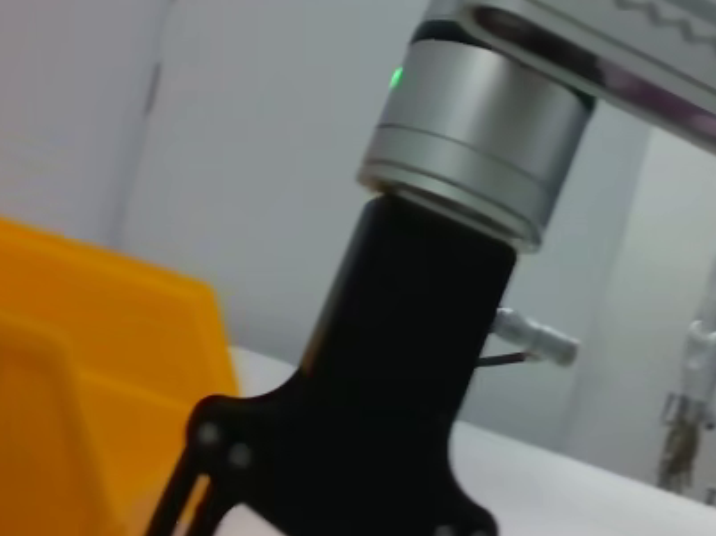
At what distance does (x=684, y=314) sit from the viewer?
108.28 inches

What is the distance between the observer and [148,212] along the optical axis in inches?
36.85

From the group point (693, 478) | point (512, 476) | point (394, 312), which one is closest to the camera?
point (394, 312)

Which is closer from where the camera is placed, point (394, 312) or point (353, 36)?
point (394, 312)

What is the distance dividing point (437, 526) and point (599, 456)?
8.602 ft

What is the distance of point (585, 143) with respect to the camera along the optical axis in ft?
2.80

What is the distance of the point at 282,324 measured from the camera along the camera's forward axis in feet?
3.04

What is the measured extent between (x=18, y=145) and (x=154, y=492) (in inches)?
14.22

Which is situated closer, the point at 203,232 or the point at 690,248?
the point at 203,232

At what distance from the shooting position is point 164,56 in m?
0.91

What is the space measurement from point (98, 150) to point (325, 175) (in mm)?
181

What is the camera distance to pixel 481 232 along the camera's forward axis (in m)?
0.32

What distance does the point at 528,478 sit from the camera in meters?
0.75

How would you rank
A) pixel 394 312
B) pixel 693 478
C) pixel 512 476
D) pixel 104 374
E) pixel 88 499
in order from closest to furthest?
pixel 394 312 → pixel 88 499 → pixel 104 374 → pixel 512 476 → pixel 693 478

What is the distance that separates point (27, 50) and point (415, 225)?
0.47 meters

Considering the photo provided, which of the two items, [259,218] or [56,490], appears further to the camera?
[259,218]

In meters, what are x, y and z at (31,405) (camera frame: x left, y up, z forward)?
(0.121, -0.051, 0.413)

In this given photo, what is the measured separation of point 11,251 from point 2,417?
154 millimetres

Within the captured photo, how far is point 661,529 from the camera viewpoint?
0.72m

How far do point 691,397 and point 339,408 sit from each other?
2333 millimetres

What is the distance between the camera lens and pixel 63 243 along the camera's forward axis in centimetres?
55.0

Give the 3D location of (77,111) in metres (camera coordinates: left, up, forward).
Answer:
(0.205, 0.115, 0.799)

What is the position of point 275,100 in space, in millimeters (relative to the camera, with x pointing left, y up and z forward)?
(69, 139, 898)
